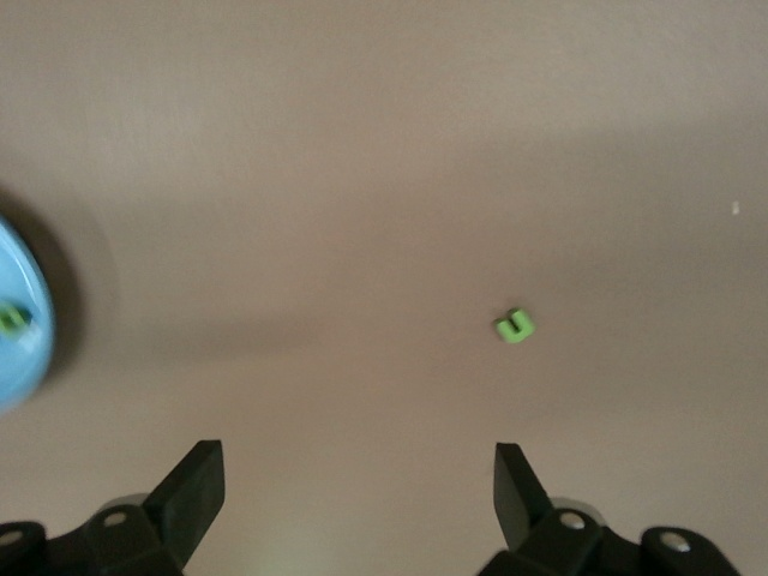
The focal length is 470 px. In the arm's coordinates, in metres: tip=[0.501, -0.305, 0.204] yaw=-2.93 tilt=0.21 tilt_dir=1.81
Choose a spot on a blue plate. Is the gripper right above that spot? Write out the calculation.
Blue plate: pixel (28, 321)
Where the gripper would land: (372, 291)
Error right in the picture ~ -0.272 m
Error up in the picture ~ -0.015 m
Picture right, in the arm's axes = (cos(yaw), sin(yaw)) = (cos(-2.93), sin(-2.93)) = (-0.978, -0.210)
Picture up, in the arm's axes = (-sin(yaw), cos(yaw)) = (0.210, -0.978)
Move = error right * picture right + error up * picture up = -0.272 * (-0.978, -0.210) + (-0.015) * (0.210, -0.978) = (0.263, 0.072) m
New position = tip + move = (0.501, -0.305) + (0.263, 0.072) = (0.764, -0.233) m
Length of the move = sqrt(0.263**2 + 0.072**2) = 0.273 m
Lined up (within 0.02 m)? 0.273 >= 0.02, so no
